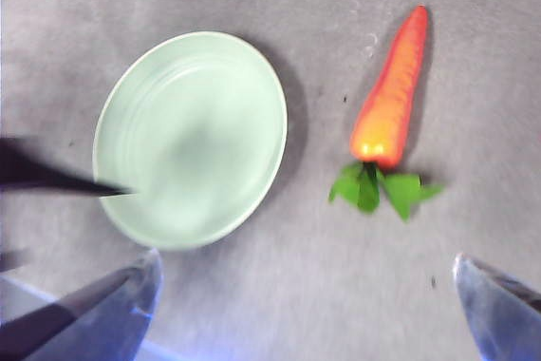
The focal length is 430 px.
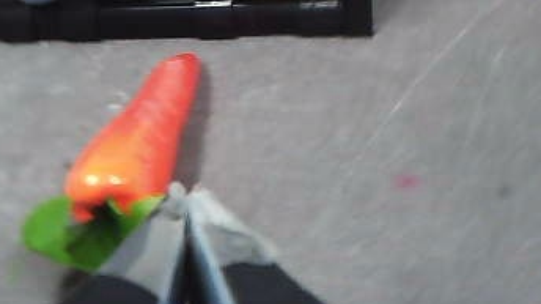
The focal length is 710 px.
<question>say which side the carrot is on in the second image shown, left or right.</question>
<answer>left</answer>
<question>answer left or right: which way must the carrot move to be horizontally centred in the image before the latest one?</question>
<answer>left</answer>
